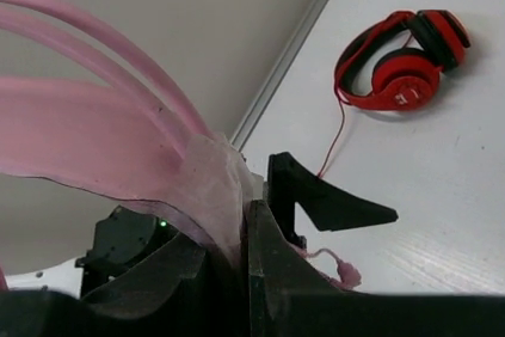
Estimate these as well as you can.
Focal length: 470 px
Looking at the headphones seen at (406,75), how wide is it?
17.2 centimetres

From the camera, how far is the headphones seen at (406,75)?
61.0 centimetres

